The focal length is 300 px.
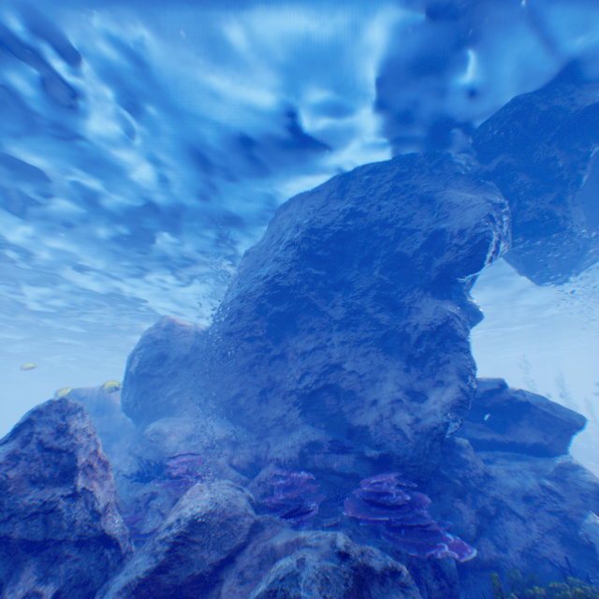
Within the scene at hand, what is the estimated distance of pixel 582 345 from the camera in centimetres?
4953

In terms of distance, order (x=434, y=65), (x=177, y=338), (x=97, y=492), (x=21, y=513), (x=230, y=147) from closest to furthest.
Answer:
(x=21, y=513), (x=97, y=492), (x=434, y=65), (x=230, y=147), (x=177, y=338)

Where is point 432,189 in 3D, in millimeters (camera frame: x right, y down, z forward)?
(4512, -3721, 10133)

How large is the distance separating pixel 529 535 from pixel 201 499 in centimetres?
714

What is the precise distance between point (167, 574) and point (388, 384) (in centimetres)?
635

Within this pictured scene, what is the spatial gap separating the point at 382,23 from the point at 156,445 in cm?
1235

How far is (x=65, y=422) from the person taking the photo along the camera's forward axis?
574 cm

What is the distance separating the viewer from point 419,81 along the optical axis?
26.6ft

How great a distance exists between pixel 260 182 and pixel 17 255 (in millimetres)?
13086

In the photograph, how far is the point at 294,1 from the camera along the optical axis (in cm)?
638

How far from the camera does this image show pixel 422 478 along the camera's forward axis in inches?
272

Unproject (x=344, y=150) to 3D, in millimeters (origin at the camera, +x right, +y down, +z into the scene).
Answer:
(1523, -5008, 10047)

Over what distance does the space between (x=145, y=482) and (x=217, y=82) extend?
10328 mm

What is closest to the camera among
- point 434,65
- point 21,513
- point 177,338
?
point 21,513

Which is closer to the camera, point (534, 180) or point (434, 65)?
point (434, 65)

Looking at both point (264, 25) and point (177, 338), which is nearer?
point (264, 25)

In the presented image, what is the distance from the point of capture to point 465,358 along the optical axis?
8266 mm

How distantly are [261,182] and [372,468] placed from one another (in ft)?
32.4

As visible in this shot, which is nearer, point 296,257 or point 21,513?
point 21,513

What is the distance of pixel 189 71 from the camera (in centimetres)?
752

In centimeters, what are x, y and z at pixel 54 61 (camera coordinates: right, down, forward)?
(-583, -568, 714)

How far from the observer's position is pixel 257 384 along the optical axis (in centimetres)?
985

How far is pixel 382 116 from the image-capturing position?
29.5 ft
